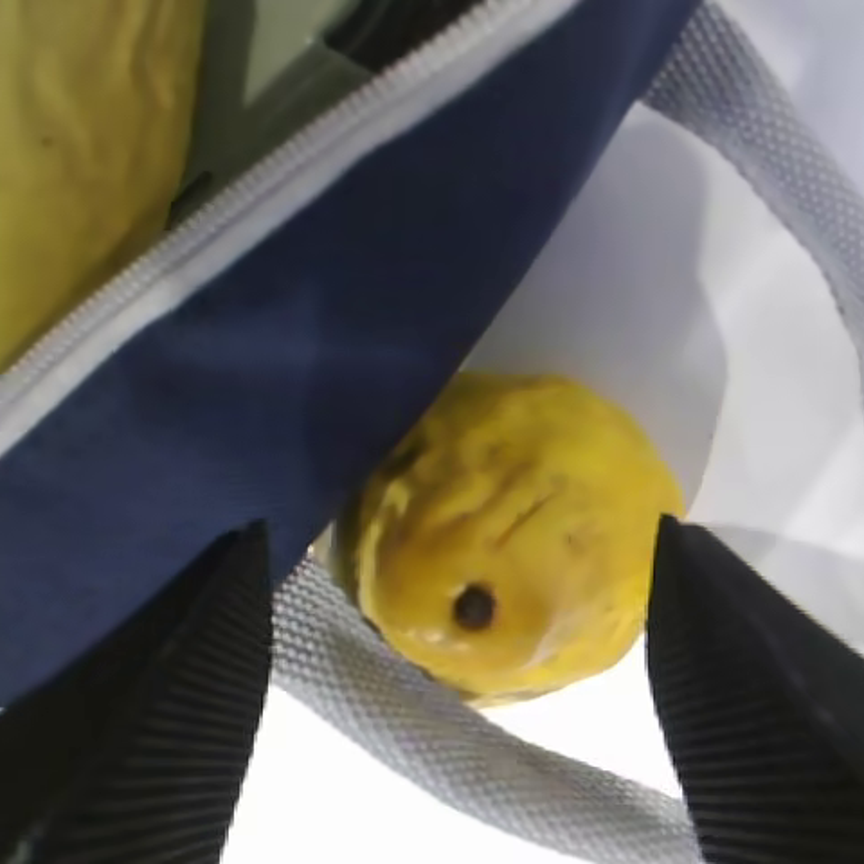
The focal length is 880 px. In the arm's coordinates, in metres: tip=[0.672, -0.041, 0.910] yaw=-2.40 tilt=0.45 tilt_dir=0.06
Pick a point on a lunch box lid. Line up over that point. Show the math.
Lunch box lid: at (270, 65)
Spot straight below the gripper: (491, 547)
Gap right in the picture ≈ -0.048 m
Gap up in the picture ≈ 0.079 m
Picture right, in the arm's axes = (cos(yaw), sin(yaw)) = (cos(-2.40), sin(-2.40)) = (-0.737, -0.675)
Picture up, in the arm's axes = (-sin(yaw), cos(yaw)) = (0.675, -0.737)
Move = gap right × picture right + gap up × picture up = -0.048 × (-0.737, -0.675) + 0.079 × (0.675, -0.737) = (0.089, -0.026) m
New position = tip + move = (0.672, -0.041) + (0.089, -0.026) = (0.761, -0.067) m
Distance to move = √(0.089² + (-0.026)²) = 0.093 m
Already lined up (within 0.02 m)? 0.093 ≥ 0.02, so no
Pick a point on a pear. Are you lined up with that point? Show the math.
Pear: at (515, 522)
Spot straight below the gripper: (491, 547)
Gap right in the picture ≈ 0.003 m
Gap up in the picture ≈ 0.003 m
Picture right, in the arm's axes = (cos(yaw), sin(yaw)) = (cos(-2.40), sin(-2.40)) = (-0.737, -0.675)
Picture up, in the arm's axes = (-sin(yaw), cos(yaw)) = (0.675, -0.737)
Move = gap right × picture right + gap up × picture up = 0.003 × (-0.737, -0.675) + 0.003 × (0.675, -0.737) = (0.000, -0.004) m
New position = tip + move = (0.672, -0.041) + (0.000, -0.004) = (0.672, -0.045) m
Distance to move = √(0.000² + (-0.004)²) = 0.004 m
Lined up (within 0.02 m)? 0.004 < 0.02, so yes
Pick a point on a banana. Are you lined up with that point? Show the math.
Banana: at (27, 198)
Spot straight below the gripper: (491, 547)
Gap right in the picture ≈ -0.065 m
Gap up in the picture ≈ 0.053 m
Picture right, in the arm's axes = (cos(yaw), sin(yaw)) = (cos(-2.40), sin(-2.40)) = (-0.737, -0.675)
Picture up, in the arm's axes = (-sin(yaw), cos(yaw)) = (0.675, -0.737)
Move = gap right × picture right + gap up × picture up = -0.065 × (-0.737, -0.675) + 0.053 × (0.675, -0.737) = (0.084, 0.005) m
New position = tip + move = (0.672, -0.041) + (0.084, 0.005) = (0.756, -0.036) m
Distance to move = √(0.084² + 0.005²) = 0.084 m
Lined up (within 0.02 m)? 0.084 ≥ 0.02, so no
